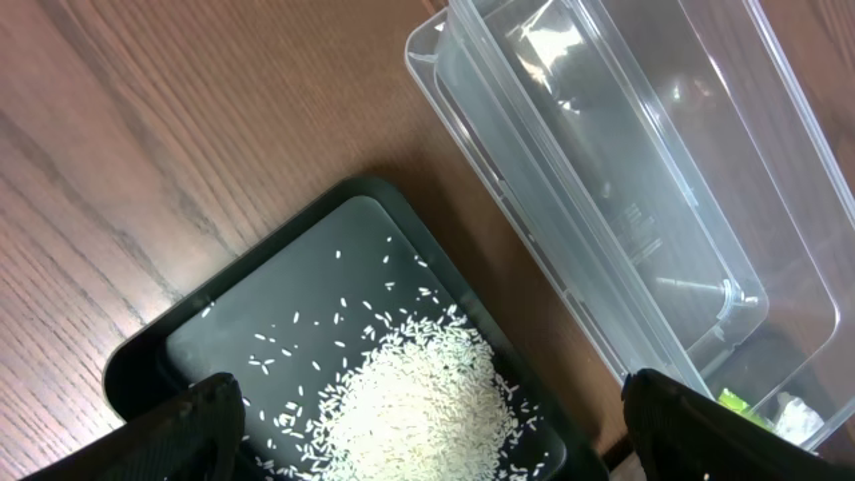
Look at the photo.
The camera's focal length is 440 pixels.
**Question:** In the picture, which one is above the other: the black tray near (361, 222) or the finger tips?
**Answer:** In the picture, the black tray near (361, 222) is above the finger tips.

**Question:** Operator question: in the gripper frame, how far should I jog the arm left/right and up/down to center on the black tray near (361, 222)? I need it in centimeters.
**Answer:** Move the gripper 5 cm left and 4 cm down.

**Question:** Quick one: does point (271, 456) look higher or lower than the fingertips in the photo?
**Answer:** In the photo, point (271, 456) appears lower than the fingertips.

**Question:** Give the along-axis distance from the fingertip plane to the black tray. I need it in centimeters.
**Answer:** Looks like 19 cm.

